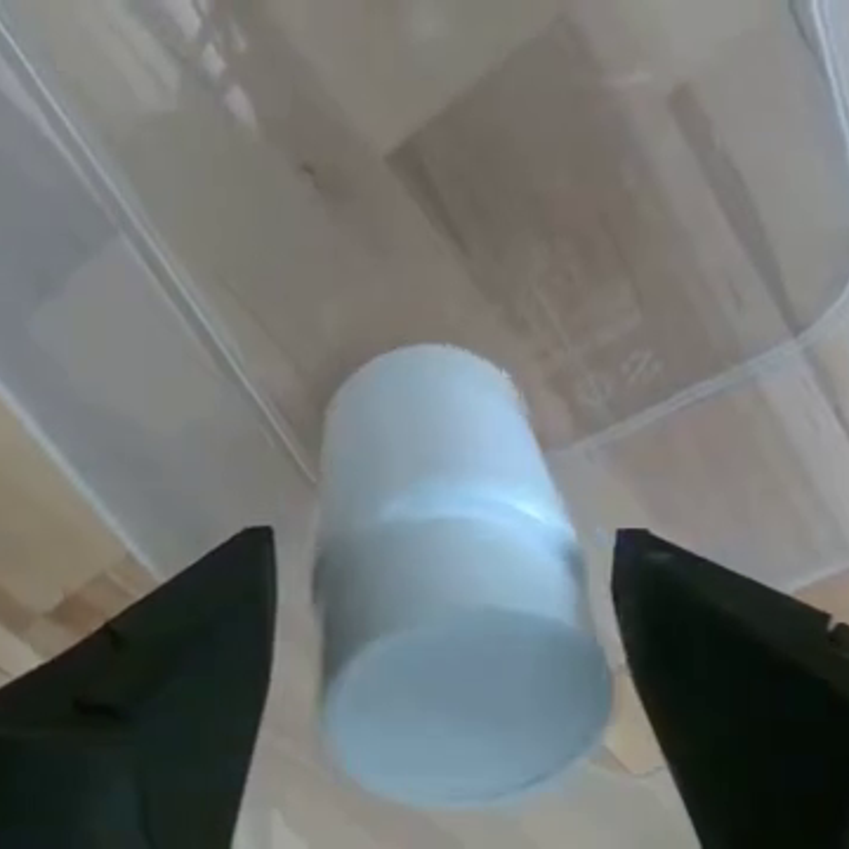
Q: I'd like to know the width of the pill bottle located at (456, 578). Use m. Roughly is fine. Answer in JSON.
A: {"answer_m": 0.04}
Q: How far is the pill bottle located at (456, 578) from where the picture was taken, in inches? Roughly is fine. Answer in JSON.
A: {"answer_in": 4}
